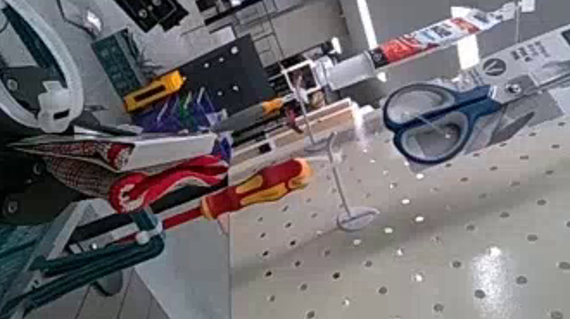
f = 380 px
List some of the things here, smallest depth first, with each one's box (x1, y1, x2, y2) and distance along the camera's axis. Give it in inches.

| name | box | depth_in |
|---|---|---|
| white pegboard hook | [325, 131, 380, 231] | 14.2 |
| glue tube | [326, 5, 511, 90] | 17.7 |

